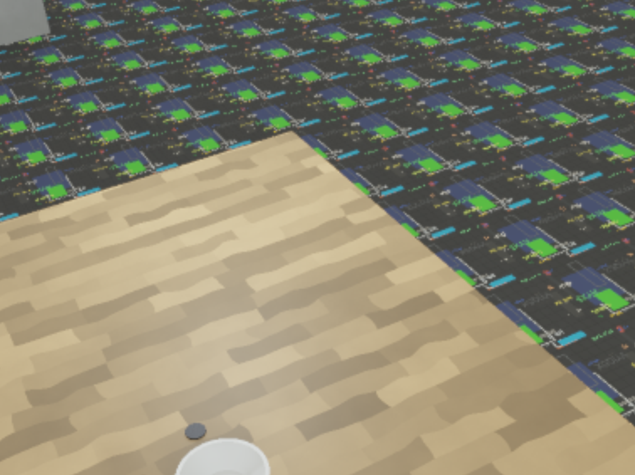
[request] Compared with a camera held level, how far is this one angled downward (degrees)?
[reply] 35
